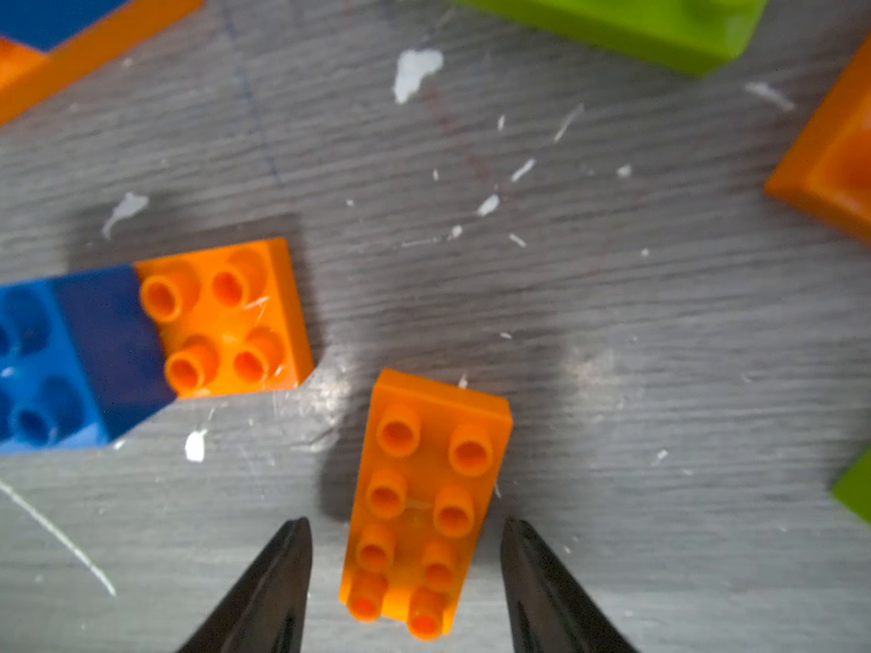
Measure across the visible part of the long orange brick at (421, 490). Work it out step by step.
True size ≈ 6.0 cm
Edges: (388, 618), (449, 385)
Apparent size = √((449 - 388)² + (618 - 385)²) = 241 px
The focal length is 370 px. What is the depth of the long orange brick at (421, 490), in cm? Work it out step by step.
Depth = focal length · true size / apparent size = 370 · 6.0 / 241 = 9.2 cm
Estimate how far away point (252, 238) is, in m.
0.085
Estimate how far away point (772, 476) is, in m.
0.083
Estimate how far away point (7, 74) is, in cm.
7.2
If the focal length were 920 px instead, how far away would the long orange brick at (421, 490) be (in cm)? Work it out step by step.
Depth = focal length · true size / apparent size = 920 · 6.0 / 241 = 22.9 cm
